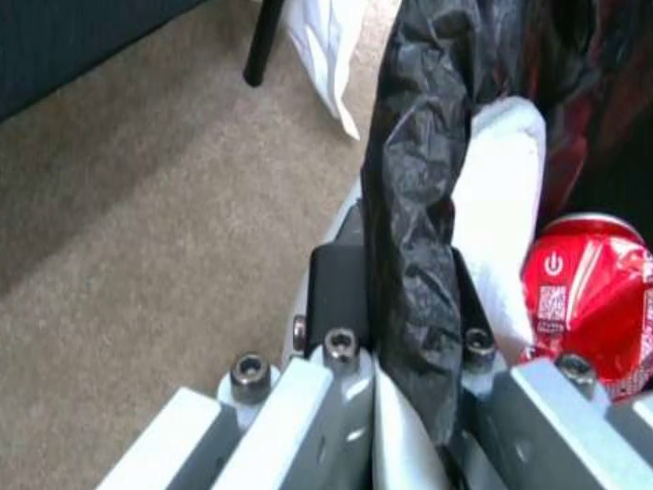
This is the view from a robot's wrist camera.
Question: How far does the camera sit from the spot at pixel (177,284)? Tell me briefly.
Answer: Depth: 0.463 metres.

Question: Which has the larger depth value, the spot at pixel (63,451) or the spot at pixel (265,342)? Tell me briefly.
Answer: The spot at pixel (265,342) is more distant.

Question: Report the depth value at the spot at pixel (62,327). Tell me briefly.
Answer: I'd say 0.414 metres.

Question: What's the distance to the spot at pixel (203,218) from the camera position? Tell me briefly.
Answer: 0.496 metres or so.

Question: Quick one: depth of the spot at pixel (158,192)? Tell me briefly.
Answer: It's roughly 0.486 metres from the lens.

Question: From where this photo was taken, how far away is the spot at pixel (78,277)? Tell me briefly.
Answer: Looks like 0.432 metres.

